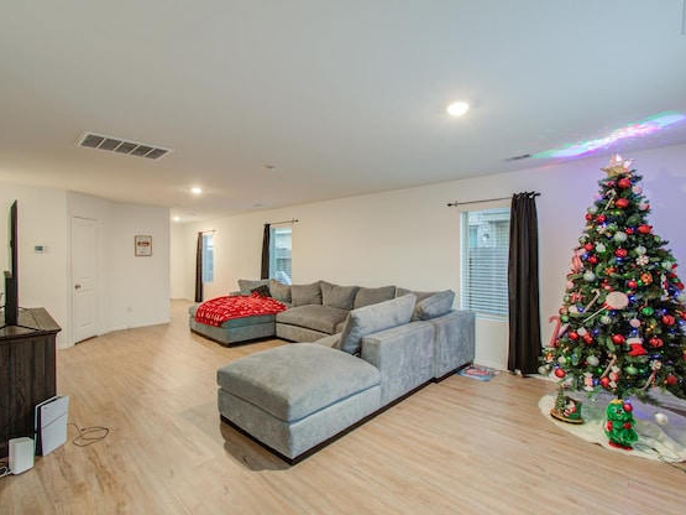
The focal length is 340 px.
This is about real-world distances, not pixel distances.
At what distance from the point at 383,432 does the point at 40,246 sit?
555 cm

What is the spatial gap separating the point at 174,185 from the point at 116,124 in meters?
2.31

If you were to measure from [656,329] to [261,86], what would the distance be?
3366 millimetres

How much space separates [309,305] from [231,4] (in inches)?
204

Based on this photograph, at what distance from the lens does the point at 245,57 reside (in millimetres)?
1757

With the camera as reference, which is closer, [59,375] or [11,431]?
[11,431]

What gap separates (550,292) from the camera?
4048 millimetres

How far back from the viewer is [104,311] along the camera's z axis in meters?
6.16

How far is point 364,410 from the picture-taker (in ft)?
9.50

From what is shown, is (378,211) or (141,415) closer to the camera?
(141,415)

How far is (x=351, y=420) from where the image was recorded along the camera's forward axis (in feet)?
9.11

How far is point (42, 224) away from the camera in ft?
16.4

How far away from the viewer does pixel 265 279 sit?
7645 mm

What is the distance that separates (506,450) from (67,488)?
9.82 ft

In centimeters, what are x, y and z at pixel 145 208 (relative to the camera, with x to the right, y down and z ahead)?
(-408, -100, 692)

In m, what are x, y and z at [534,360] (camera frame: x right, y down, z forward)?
(2.21, 1.20, 4.05)

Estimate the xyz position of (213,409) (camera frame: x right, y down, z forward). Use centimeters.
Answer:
(-122, 142, 318)

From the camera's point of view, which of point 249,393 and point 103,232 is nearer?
point 249,393

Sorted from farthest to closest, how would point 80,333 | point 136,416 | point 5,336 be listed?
point 80,333, point 136,416, point 5,336

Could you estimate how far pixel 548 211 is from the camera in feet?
13.3

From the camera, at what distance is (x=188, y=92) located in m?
2.12

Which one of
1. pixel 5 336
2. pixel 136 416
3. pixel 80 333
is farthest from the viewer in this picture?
pixel 80 333

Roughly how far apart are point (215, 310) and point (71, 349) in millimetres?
2176
